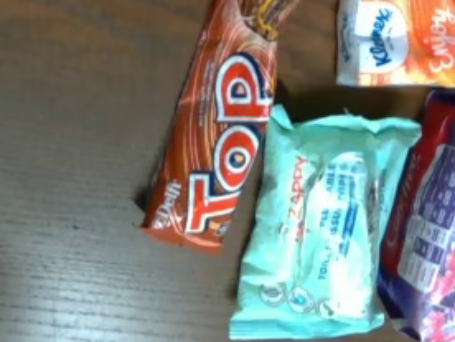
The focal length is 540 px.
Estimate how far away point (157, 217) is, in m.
0.264
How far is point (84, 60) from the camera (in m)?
0.255
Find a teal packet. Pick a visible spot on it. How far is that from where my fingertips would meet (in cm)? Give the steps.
Where the fingertips would meet: pixel (208, 339), depth ~ 9.5 cm
Teal packet: pixel (333, 166), depth ~ 25.7 cm
Forward = object depth - fingertip depth = 25.7 - 9.5 = 16.2 cm
Right of the fingertips ~ 5.8 cm
Down from the fingertips ~ -2.6 cm
Total distance = sqrt(forward**2 + right**2 + down**2) = sqrt(16.2**2 + 5.8**2 + (-2.6)**2) = 17.4 cm
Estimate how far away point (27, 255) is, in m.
0.273
